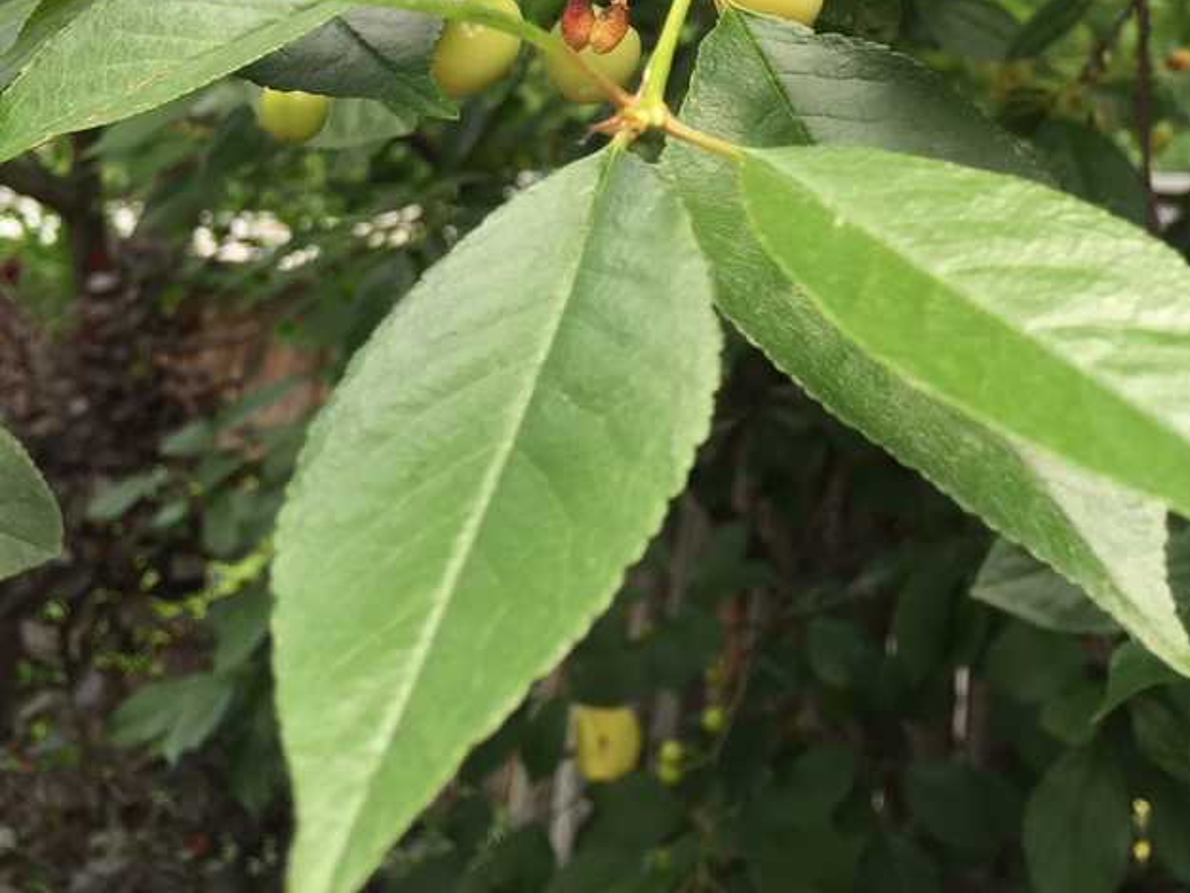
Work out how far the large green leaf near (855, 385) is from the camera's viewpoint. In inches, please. 10.2 inches
